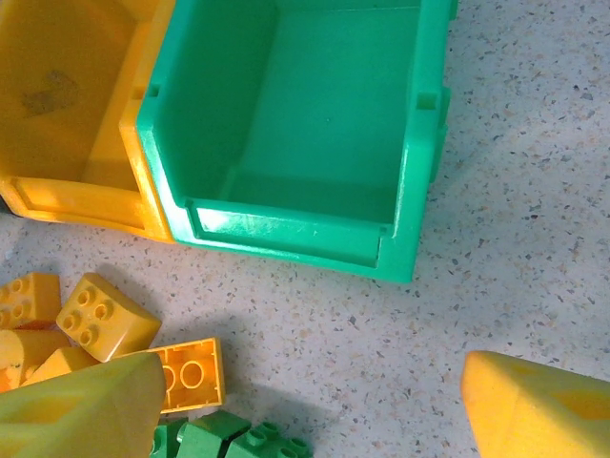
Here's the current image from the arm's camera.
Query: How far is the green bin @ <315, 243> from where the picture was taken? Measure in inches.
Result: 6.6
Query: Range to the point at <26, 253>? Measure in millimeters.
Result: 265
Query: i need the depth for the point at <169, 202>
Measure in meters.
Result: 0.177
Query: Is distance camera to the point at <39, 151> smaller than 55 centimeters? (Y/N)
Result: Y
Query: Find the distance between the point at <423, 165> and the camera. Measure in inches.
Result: 5.0
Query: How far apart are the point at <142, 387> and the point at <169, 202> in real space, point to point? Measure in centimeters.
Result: 11.1
